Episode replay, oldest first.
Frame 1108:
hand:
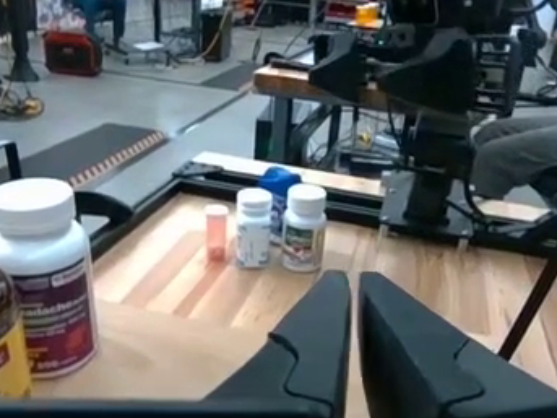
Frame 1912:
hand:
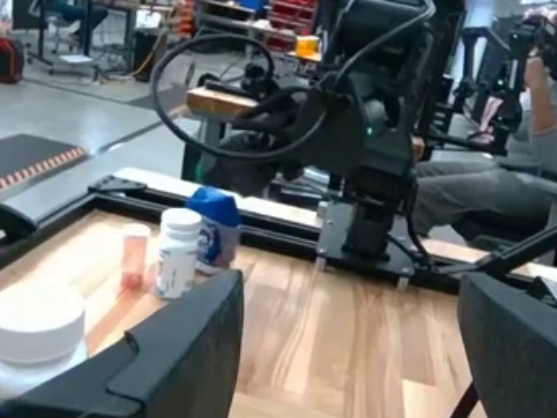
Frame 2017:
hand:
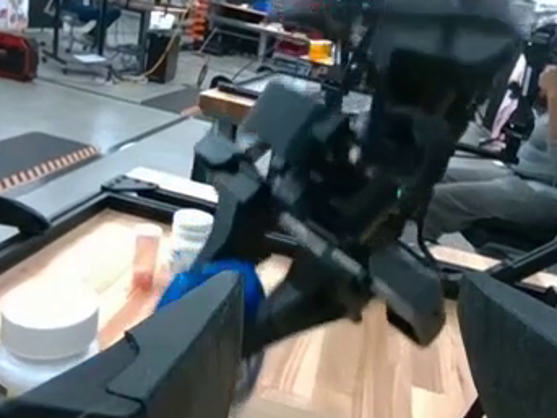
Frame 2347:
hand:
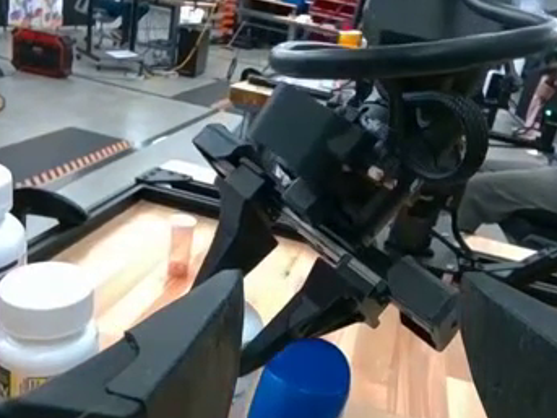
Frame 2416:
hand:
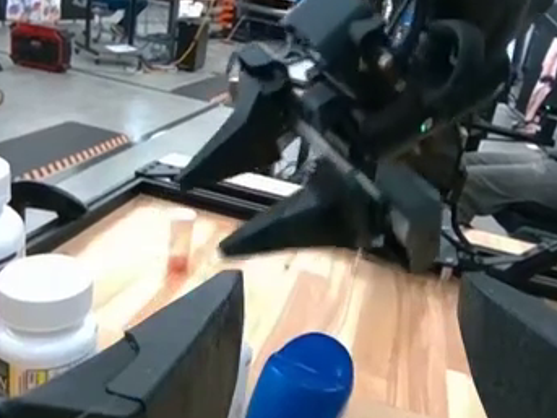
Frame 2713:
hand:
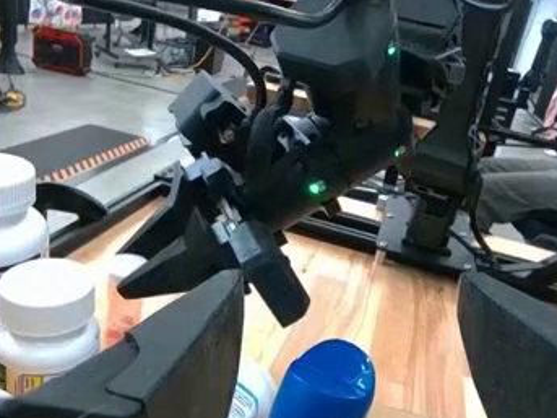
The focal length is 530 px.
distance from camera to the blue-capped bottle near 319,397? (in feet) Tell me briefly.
It's 0.7 feet away.

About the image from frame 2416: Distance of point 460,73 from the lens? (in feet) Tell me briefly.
The depth is 0.8 feet.

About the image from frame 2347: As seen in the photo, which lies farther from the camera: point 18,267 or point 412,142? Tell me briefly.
Point 18,267, it's more distant.

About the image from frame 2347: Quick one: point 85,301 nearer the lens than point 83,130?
Yes

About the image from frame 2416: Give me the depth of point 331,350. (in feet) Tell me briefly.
Roughly 0.8 feet.

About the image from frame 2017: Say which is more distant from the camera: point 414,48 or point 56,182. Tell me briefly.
Point 56,182 sits farther back.

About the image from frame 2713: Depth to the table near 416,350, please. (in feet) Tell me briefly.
Estimated at 1.6 feet.

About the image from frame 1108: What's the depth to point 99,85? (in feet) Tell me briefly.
Somewhere near 14.9 feet.

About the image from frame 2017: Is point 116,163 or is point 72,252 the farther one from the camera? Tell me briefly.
Point 116,163 is more distant.

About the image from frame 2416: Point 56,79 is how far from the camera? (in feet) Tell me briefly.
About 14.7 feet from the camera.

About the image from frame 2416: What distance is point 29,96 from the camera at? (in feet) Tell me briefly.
I'd estimate 12.9 feet.

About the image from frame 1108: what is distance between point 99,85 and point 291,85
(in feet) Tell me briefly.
It's about 10.8 feet.

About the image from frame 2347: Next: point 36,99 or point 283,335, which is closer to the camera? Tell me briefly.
Pretty sure it's point 283,335.

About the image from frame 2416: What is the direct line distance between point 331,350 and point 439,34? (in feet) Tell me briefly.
Somewhere around 0.5 feet.

